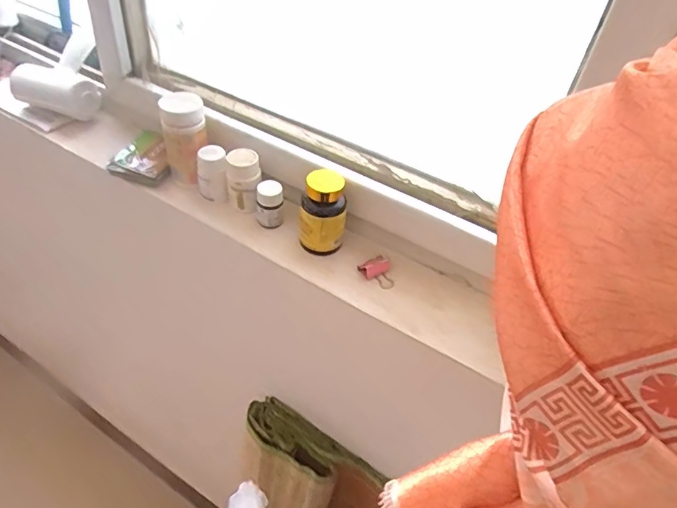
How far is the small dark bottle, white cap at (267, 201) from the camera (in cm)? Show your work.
Edges: (270, 179), (268, 228)
True size ≈ 5.8 cm
Size in the image = sqrt((270 - 268)^2 + (228 - 179)^2) = 49 px
Focal length ≈ 490 px
Distance from the camera = focal length * true size / size in the image = 490 * 5.8 / 49 = 58.0 cm
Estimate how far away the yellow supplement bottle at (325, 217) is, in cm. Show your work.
Edges: (327, 168), (319, 255)
True size ≈ 9.6 cm
Size in the image = sqrt((327 - 319)^2 + (255 - 168)^2) = 87 px
Distance from the camera = focal length * true size / size in the image = 490 * 9.6 / 87 = 54.1 cm
